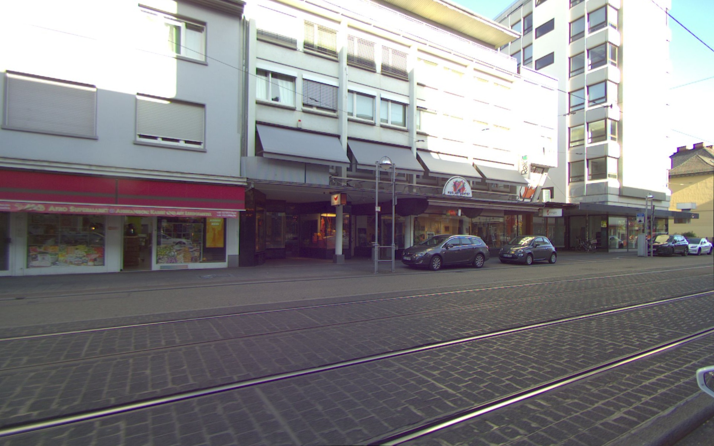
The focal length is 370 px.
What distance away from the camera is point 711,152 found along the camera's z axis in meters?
57.9

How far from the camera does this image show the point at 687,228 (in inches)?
1809

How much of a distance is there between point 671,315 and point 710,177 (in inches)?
2109

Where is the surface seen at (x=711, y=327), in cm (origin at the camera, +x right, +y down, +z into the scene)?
(540, 151, 561)

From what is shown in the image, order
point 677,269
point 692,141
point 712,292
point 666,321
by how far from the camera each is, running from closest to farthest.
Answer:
point 666,321
point 712,292
point 677,269
point 692,141

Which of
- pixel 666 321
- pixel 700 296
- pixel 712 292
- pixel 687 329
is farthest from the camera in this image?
pixel 712 292

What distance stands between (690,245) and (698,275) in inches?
938

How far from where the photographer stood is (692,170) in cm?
4516

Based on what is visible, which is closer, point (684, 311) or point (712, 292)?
point (684, 311)

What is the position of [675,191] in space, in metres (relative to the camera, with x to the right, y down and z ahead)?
(40.54, -4.20, 46.93)

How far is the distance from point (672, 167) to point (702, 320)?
55.3 metres

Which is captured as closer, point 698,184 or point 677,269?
point 677,269

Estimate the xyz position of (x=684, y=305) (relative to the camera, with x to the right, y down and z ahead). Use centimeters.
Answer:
(656, 155, 740)

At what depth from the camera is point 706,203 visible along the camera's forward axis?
147 ft

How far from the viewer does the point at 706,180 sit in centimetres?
4481

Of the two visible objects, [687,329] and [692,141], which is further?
[692,141]

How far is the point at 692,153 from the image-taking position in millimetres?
56327

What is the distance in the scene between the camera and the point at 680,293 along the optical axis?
9.02 m

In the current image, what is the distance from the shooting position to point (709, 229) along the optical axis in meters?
44.5

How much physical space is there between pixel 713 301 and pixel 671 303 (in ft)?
3.39

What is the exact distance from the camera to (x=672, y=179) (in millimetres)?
47258

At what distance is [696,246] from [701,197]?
2018 centimetres

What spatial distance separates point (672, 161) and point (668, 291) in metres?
66.4
